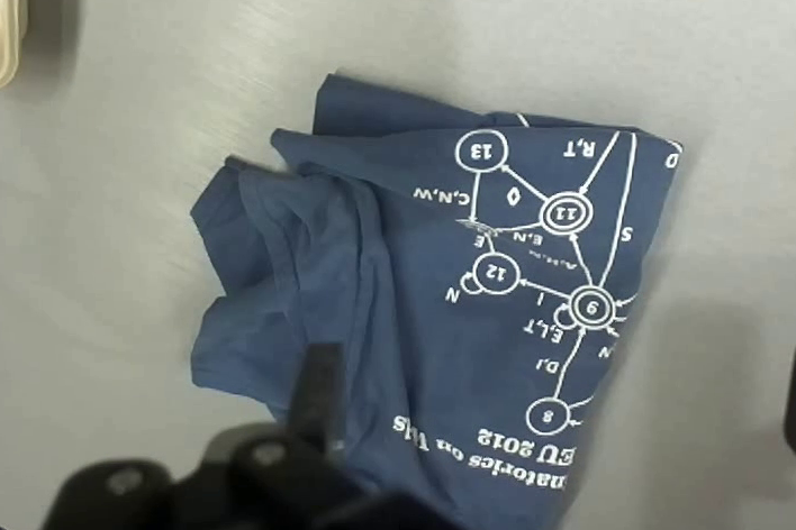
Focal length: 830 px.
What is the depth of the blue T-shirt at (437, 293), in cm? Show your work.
Actual size ≈ 27.9 cm
Edges: (196, 205), (610, 356)
Size in pixels = √((610 − 196)² + (356 − 205)²) = 441 px
Distance from the camera = focal length × actual size / size in pixels = 830 × 27.9 / 441 = 52.5 cm
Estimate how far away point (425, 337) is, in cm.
52.7
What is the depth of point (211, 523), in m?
0.11
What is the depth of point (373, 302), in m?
0.52
